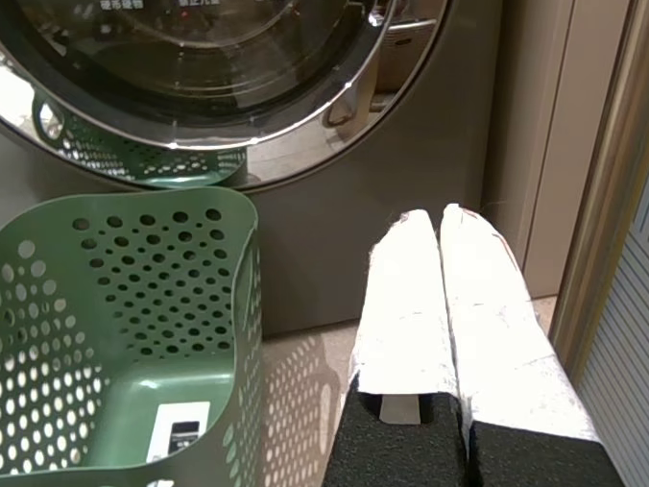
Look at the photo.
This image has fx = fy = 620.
closer to viewer the spot at (158, 75) vs the basket at (59, 386): The spot at (158, 75)
the basket at (59, 386) ↔ the spot at (159, 124) distance: 0.344 metres
camera range to the spot at (159, 124): 0.702 metres
range to the spot at (216, 8): 0.643 metres
nearer the camera, the spot at (124, 155) or the spot at (564, 317): The spot at (564, 317)
the spot at (546, 133) observed depth: 0.776 metres
the spot at (4, 228) camera distance: 0.714 metres
the spot at (216, 8) → the spot at (564, 317) length: 0.457 metres
